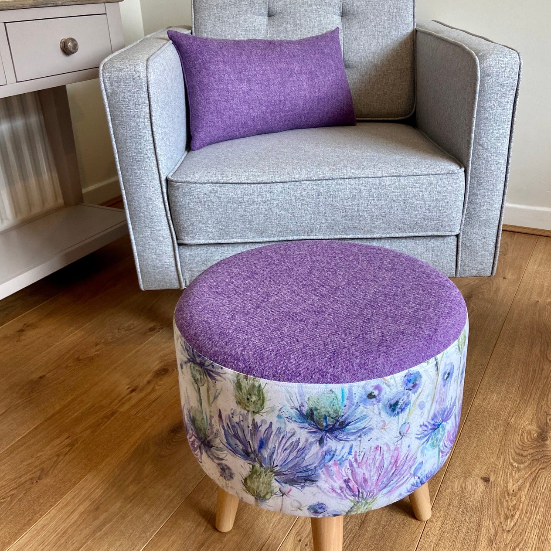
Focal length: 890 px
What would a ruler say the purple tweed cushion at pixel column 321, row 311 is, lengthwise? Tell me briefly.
It measures roughly 0.42 meters.
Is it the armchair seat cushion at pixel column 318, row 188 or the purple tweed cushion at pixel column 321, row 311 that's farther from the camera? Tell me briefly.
The armchair seat cushion.
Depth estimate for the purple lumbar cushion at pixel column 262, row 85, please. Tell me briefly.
I'd estimate 1.96 meters.
